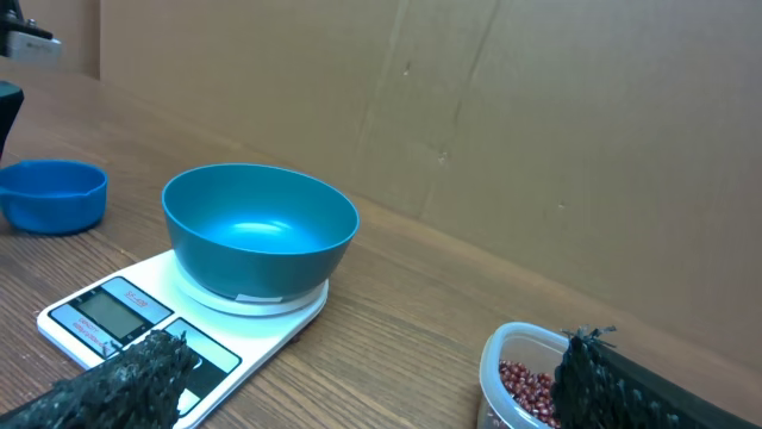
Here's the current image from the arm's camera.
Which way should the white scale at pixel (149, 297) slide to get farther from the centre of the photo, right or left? left
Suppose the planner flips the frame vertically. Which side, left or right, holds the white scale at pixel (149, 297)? left
